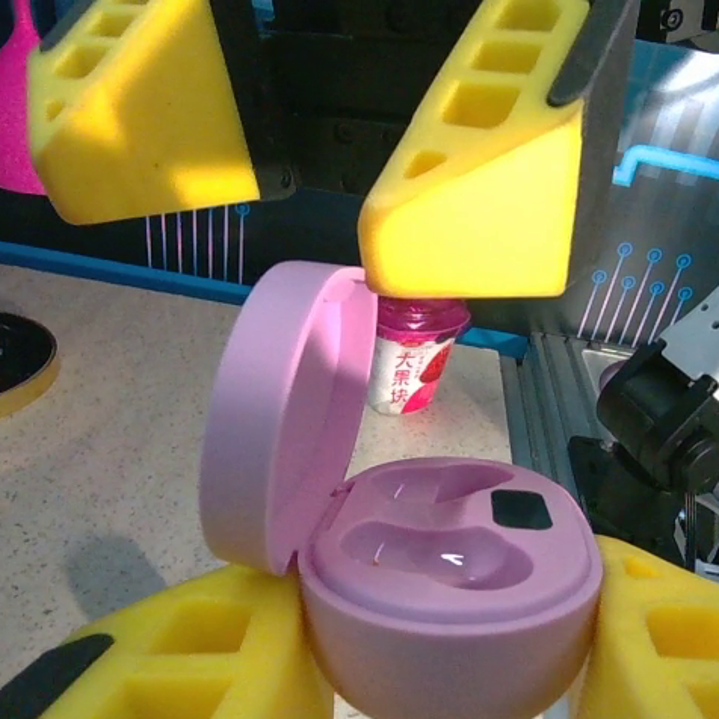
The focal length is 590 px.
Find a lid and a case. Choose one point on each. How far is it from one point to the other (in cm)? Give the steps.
Lid: at (278, 408), depth ≈ 5.8 cm
Case: at (443, 589), depth ≈ 6.2 cm
Offset across the image ≈ 2.5 cm
Depth offset = 6.2 − 5.8 = 0.4 cm
Total distance = √(offset across the image² + depth offset²) = √(2.5² + 0.4²) = 2.5 cm
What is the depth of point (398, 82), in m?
0.151
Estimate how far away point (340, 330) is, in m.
0.097
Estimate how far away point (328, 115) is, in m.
0.164
